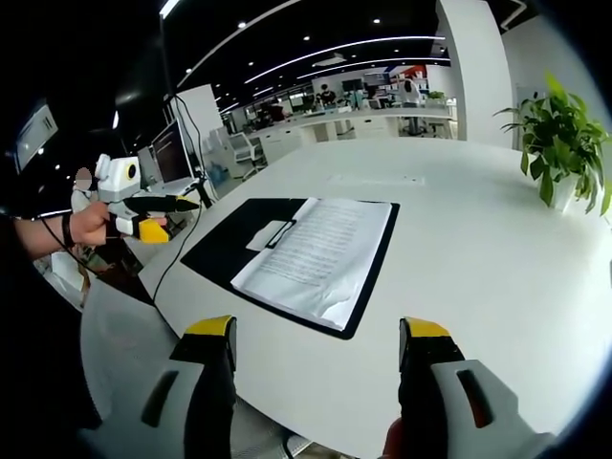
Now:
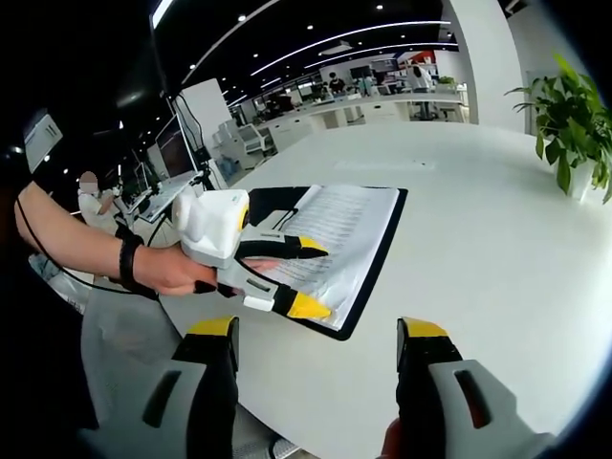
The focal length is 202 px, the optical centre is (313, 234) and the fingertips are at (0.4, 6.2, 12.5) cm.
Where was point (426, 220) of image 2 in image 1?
[418, 232]
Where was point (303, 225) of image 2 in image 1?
[303, 234]
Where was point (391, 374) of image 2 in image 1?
[393, 373]
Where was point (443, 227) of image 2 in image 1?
[433, 238]
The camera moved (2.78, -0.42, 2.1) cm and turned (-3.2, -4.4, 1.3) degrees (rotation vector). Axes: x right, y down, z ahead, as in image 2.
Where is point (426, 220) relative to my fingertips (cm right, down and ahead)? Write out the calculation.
In image 1: (418, 232)
Lens distortion: too large to triangulate
Depth ≈ 29.8 cm
Right of the camera ≈ 18.8 cm
Down from the camera ≈ -2.3 cm
Offset = (right, down, depth) - fingertips = (18.8, -2.3, 29.8) - (0.4, 6.2, 12.5) = (18.4, -8.5, 17.3) cm
Between the fingers? no
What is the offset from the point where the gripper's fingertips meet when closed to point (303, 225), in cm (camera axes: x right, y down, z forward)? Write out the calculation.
In image 1: (303, 234)
Lens distortion: small
Without the rotation = (303, 234) rotated by (3.2, 4.4, -1.3) degrees = (318, 223)
Disparity in x = 318 - 303 = 15 px
Pixels from centre = 318 - 313 = 5 px
Depth = (focal length × move right - pixels from centre × move ahead) / disparity = (202 × 2.78 - 5 × 2.1) / 15 = (561.56 - 10.5) / 15 = 551.06 / 15 = 36.7 cm
Right of the camera = (x - centre x) × depth / focal length = (303 - 313) × 36.7 / 202 = -1.8 cm
Down from the camera = (y - centre y) × depth / focal length = (225 - 234) × 36.7 / 202 = -1.6 cm
Offset = (right, down, depth) - fingertips = (-1.8, -1.6, 36.7) - (0.4, 6.2, 12.5) = (-2.2, -7.8, 24.2) cm
Between the fingers? no
